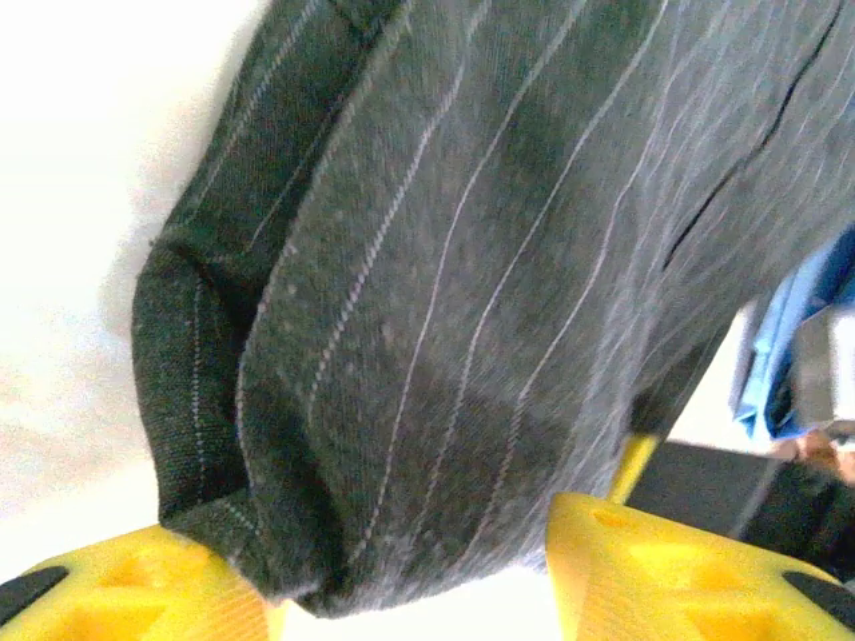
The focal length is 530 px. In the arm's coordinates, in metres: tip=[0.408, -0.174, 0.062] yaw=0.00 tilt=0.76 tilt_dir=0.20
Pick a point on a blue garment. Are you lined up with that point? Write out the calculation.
Blue garment: at (820, 283)
Going straight down, the gripper lands at: (290, 423)
Offset right in the image ≈ 0.303 m
Offset up in the image ≈ -0.005 m, after correcting for the viewing angle (in raw pixels, the point is above the landing spot)
Image right, in the arm's axes = (cos(yaw), sin(yaw)) = (cos(0.00), sin(0.00)) = (1.000, 0.000)
Image up, in the arm's axes = (-sin(yaw), cos(yaw)) = (0.000, 1.000)
Move = offset right × image right + offset up × image up = 0.303 × (1.000, 0.000) + (-0.005) × (0.000, 1.000) = (0.303, -0.005) m
Target = tip + move = (0.408, -0.174) + (0.303, -0.005) = (0.711, -0.179) m
Distance to move = √(0.303² + (-0.005)²) = 0.303 m
Lined up (within 0.02 m)? 0.303 ≥ 0.02, so no
